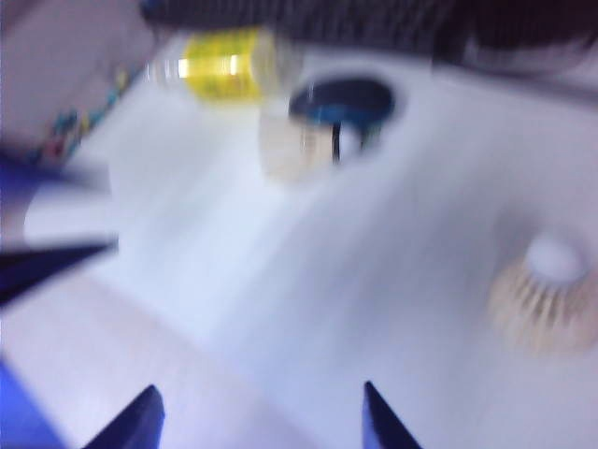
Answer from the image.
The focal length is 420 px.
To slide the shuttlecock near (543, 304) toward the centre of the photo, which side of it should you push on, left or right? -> Right.
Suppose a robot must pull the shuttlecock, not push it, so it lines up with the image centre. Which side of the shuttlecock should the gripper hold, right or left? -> Left.
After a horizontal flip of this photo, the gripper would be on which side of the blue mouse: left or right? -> Right.
